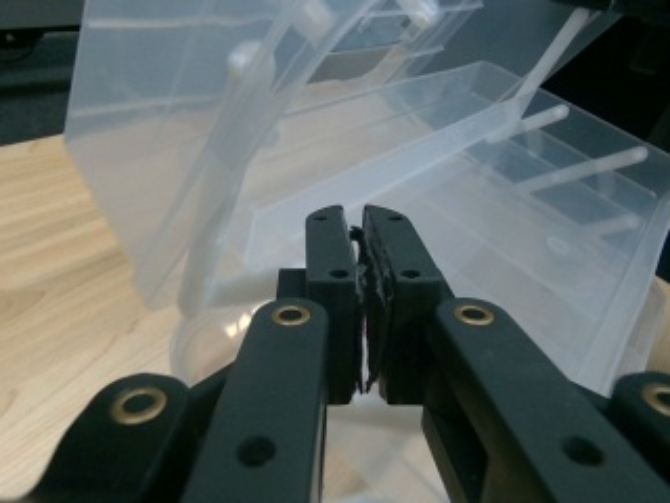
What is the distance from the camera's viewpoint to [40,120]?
149.4 cm

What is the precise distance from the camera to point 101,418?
2.23 inches

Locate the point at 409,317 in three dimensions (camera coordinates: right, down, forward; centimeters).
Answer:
(1.4, 1.2, 8.4)

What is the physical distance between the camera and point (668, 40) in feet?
0.899

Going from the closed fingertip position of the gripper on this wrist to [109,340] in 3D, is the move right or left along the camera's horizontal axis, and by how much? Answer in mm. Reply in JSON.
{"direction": "left", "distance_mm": 154}

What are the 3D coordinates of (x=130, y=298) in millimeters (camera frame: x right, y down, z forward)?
(-151, 35, 330)

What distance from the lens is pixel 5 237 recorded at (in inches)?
13.25

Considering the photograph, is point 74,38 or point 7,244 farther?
point 74,38

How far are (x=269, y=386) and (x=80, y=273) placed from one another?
328 mm

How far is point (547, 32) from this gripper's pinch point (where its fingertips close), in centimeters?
30.4

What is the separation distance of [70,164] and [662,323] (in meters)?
0.620

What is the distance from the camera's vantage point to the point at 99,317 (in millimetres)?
312

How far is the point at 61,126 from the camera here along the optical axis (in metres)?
1.500

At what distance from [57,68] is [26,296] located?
184.2cm

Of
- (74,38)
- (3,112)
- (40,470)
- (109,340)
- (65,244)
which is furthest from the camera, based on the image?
(74,38)

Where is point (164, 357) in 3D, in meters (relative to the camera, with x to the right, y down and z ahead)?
(-0.116, 0.072, 0.304)

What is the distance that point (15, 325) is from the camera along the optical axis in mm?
291

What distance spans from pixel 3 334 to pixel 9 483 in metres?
0.098

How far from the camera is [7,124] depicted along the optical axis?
4.684 feet

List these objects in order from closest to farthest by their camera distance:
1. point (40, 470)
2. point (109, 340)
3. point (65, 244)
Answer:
point (40, 470) < point (109, 340) < point (65, 244)

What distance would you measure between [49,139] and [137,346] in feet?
0.853

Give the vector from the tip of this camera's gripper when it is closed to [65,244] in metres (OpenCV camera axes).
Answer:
(-0.212, -0.001, 0.241)

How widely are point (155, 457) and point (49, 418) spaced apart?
263 millimetres

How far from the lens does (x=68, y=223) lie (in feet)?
1.197

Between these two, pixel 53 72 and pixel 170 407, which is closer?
pixel 170 407

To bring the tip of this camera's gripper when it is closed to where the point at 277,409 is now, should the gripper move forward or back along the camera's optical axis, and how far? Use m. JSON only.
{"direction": "back", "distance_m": 0.052}

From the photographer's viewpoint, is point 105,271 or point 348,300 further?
point 105,271
